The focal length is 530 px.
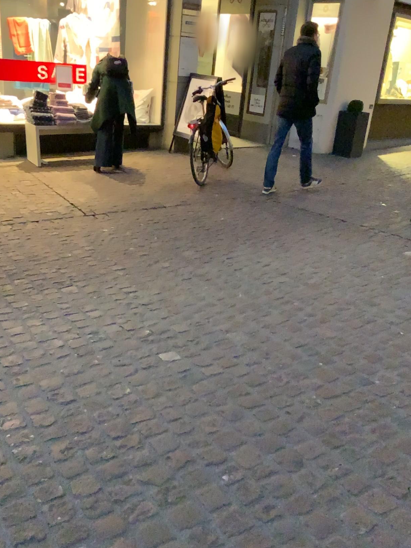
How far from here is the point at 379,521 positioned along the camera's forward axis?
1.62 m

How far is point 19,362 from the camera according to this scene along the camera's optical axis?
244 cm

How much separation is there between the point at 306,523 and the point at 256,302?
1729 millimetres

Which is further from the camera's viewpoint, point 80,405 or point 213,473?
point 80,405

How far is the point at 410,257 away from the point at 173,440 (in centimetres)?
283

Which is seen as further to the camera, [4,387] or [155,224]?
[155,224]

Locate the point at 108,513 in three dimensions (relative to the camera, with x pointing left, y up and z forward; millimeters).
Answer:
(294, -724, 1599)

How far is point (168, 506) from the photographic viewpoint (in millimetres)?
1635

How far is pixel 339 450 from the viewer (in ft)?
6.33

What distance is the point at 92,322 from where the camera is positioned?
2869mm

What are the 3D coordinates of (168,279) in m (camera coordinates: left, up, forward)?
(0.25, -0.04, 3.53)

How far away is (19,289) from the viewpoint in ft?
10.8

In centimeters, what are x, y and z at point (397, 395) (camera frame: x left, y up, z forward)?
(-82, -52, 230)

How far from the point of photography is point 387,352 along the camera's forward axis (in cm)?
266

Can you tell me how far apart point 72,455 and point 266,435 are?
0.71 meters

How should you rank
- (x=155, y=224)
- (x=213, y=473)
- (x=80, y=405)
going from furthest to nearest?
(x=155, y=224)
(x=80, y=405)
(x=213, y=473)

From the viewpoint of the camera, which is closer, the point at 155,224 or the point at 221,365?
the point at 221,365

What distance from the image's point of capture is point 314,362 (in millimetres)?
2553

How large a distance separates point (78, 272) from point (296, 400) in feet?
6.36

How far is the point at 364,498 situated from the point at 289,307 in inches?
61.1

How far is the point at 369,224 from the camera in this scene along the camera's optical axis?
4.96m

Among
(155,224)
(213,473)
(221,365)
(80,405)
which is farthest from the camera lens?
(155,224)

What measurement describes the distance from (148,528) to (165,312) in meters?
1.58
